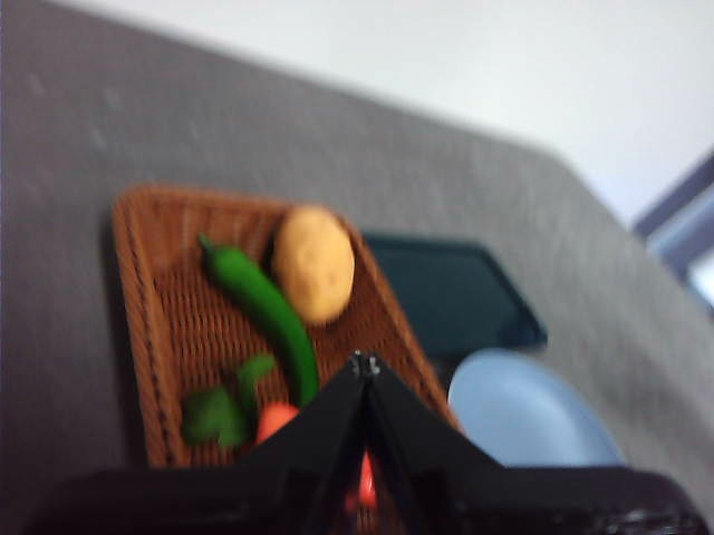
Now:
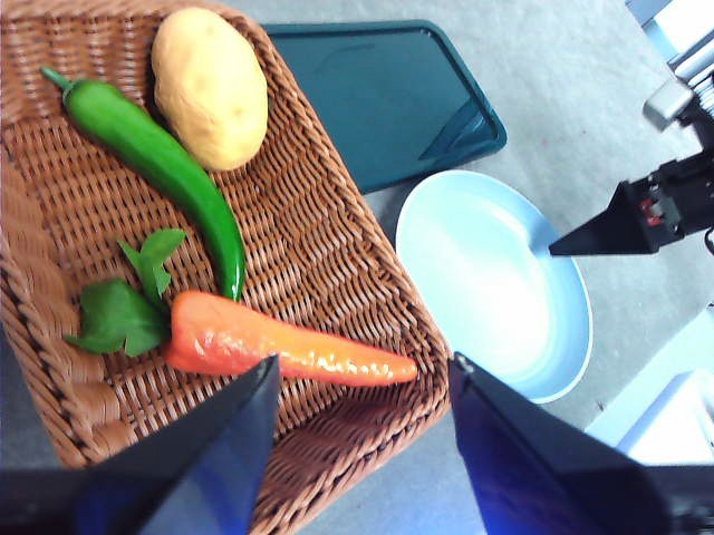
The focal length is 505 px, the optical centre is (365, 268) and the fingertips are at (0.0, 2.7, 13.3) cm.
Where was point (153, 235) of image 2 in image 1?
[250, 359]
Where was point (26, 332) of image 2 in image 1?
[156, 404]
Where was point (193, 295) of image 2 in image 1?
[278, 406]
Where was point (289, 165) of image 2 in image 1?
[365, 326]
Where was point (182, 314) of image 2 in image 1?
[267, 420]
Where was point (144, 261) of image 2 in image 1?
[244, 375]
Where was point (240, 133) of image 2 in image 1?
[330, 296]
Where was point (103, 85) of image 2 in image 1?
[236, 251]
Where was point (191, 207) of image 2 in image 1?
[282, 344]
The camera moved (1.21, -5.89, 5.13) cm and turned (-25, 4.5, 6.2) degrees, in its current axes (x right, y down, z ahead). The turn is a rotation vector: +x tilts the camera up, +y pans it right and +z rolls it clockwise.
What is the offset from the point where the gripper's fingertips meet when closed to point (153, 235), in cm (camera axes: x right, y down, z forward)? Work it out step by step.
In image 1: (250, 359)
Lens distortion: small
With the camera's turn undone = (250, 359) rotated by (25, -4.5, -6.2) degrees = (204, 149)
Parallax in y = 149 - 235 = -86 px
Pixels from centre = 149 - 268 = -119 px
Depth = (focal length · move down - pixels from centre · move ahead) / parallax = (505 · (-5.89) - (-119) · 5.13) / (-86) = (-2974.45 - (-610.47)) / (-86) = -2363.98 / (-86) = 27.5 cm
Right of the camera = (x - centre x) · depth / focal length = (153 - 365) · 27.5 / 505 = -11.5 cm
Down from the camera = (y - centre y) · depth / focal length = (235 - 268) · 27.5 / 505 = -1.8 cm
From the fingertips = (right, down, depth) - fingertips = (-11.5, -1.8, 27.5) - (0.0, 2.7, 13.3) = (-11.5, -4.5, 14.2) cm
Between the fingers? no
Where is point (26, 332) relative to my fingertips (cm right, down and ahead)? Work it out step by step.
In image 1: (156, 404)
Lens distortion: small
With the camera's turn undone = (156, 404) rotated by (25, -4.5, -6.2) degrees = (119, 205)
Parallax in y = 205 - 332 = -127 px
Pixels from centre = 205 - 268 = -63 px
Depth = (focal length · move down - pixels from centre · move ahead) / parallax = (505 · (-5.89) - (-63) · 5.13) / (-127) = (-2974.45 - (-323.19)) / (-127) = -2651.26 / (-127) = 20.9 cm
Right of the camera = (x - centre x) · depth / focal length = (26 - 365) · 20.9 / 505 = -14.0 cm
Down from the camera = (y - centre y) · depth / focal length = (332 - 268) · 20.9 / 505 = 2.6 cm
From the fingertips = (right, down, depth) - fingertips = (-14.0, 2.6, 20.9) - (0.0, 2.7, 13.3) = (-14.0, -0.1, 7.6) cm
Between the fingers? no
